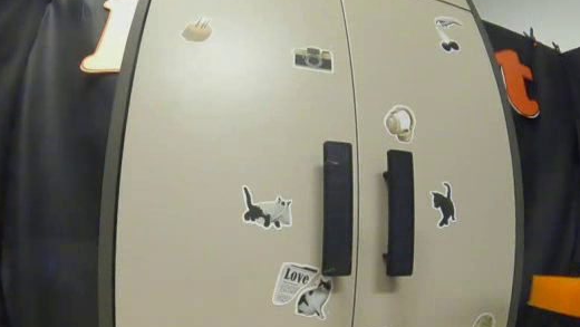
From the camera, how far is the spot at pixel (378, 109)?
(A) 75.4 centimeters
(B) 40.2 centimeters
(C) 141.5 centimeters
(B)
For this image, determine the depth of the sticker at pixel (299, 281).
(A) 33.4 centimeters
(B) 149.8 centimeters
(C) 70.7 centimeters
(A)
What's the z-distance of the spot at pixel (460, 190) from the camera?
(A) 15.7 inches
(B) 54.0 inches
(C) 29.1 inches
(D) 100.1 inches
(A)
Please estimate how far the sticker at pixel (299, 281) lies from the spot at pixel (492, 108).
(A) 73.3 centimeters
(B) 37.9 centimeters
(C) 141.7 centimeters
(B)
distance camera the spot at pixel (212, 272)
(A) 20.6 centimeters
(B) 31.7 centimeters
(B)
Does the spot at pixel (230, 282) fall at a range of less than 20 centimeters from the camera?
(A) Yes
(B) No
(B)
